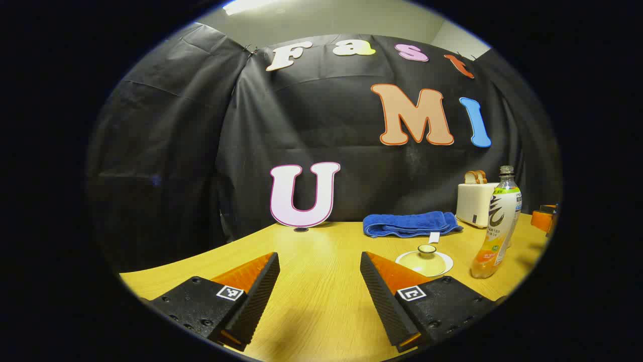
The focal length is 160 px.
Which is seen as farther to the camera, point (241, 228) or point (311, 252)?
point (241, 228)

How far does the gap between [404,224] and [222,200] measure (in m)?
0.782

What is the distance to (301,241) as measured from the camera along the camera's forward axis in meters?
0.453

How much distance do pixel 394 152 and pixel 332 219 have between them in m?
0.426

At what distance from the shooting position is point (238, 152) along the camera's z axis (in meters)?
0.677

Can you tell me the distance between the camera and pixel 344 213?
68.9 cm

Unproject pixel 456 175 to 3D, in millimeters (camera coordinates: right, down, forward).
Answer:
(633, -48, 555)

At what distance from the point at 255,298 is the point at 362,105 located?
2.476 feet

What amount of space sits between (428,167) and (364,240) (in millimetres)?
456

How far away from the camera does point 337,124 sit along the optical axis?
0.657 metres

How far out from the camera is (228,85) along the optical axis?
647 millimetres

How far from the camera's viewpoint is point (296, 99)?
2.269 feet

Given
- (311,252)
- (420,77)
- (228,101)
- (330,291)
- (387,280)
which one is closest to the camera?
(387,280)

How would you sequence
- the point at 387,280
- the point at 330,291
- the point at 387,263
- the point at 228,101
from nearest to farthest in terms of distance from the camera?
the point at 387,280 → the point at 387,263 → the point at 330,291 → the point at 228,101

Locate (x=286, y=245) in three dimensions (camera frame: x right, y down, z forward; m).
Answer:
(-0.097, 0.194, 0.410)

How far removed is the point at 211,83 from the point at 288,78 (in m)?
0.436

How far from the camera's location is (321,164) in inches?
27.74

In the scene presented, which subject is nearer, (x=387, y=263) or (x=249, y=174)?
(x=387, y=263)

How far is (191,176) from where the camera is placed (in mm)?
539

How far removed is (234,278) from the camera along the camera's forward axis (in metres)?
0.081

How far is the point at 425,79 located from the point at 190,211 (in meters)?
1.339

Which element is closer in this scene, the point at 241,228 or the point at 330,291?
the point at 330,291

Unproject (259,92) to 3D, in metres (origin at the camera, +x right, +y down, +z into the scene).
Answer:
(-0.344, -0.580, 0.711)
